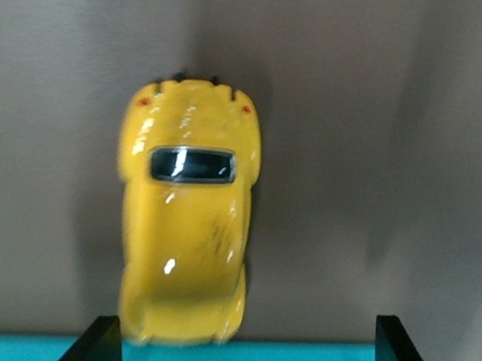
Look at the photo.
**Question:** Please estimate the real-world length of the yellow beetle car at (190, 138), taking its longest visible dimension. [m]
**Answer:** Looks like 0.093 m.

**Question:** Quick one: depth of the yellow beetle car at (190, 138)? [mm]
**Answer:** Around 137 mm.

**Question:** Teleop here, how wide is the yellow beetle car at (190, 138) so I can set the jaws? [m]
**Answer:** Maybe 0.043 m.

